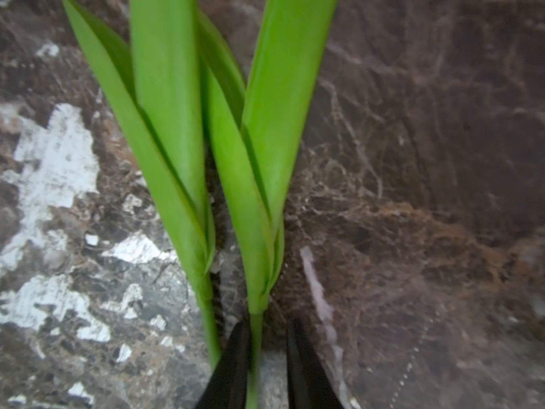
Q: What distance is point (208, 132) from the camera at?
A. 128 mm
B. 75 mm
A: B
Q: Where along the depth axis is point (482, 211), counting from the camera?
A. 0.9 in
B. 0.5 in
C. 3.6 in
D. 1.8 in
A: C
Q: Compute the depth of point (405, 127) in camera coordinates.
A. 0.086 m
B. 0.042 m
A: A
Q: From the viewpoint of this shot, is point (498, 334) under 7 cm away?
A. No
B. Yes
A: A
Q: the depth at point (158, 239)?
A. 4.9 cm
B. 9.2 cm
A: B
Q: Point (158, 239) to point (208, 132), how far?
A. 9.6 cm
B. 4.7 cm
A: B
